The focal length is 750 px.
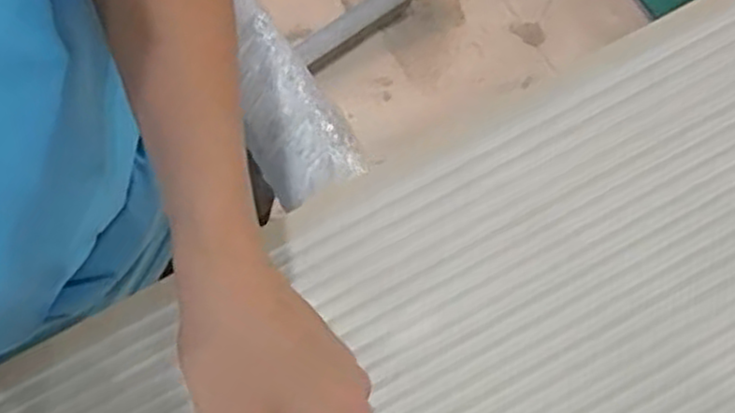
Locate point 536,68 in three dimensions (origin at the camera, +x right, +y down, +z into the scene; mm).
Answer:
(329, -272, 1454)

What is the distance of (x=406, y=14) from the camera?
1452 mm

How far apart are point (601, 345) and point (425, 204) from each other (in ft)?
0.432

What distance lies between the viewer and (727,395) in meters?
0.444

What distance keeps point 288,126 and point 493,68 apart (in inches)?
40.16

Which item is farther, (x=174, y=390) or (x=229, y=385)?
(x=174, y=390)

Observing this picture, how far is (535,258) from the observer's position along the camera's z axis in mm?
451

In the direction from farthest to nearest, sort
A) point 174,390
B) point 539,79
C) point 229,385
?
1. point 539,79
2. point 174,390
3. point 229,385

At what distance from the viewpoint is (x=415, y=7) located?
146.2 cm

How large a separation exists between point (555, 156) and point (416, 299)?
122 millimetres

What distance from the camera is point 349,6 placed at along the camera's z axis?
1453 millimetres

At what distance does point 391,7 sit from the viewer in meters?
1.459

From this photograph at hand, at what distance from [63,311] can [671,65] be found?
43.1cm

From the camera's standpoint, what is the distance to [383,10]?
145.6 centimetres

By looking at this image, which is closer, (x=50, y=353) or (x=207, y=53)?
(x=207, y=53)

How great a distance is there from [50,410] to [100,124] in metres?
0.169

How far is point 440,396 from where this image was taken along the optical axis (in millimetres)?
441

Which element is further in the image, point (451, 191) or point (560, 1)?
point (560, 1)

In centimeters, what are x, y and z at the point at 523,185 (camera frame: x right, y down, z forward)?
(9.4, -1.4, 45.7)

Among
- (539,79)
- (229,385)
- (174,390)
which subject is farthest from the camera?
(539,79)

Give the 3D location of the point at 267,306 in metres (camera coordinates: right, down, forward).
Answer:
(-0.044, 0.043, 0.332)

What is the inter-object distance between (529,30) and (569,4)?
10.2 centimetres

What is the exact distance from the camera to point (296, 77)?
51.8cm
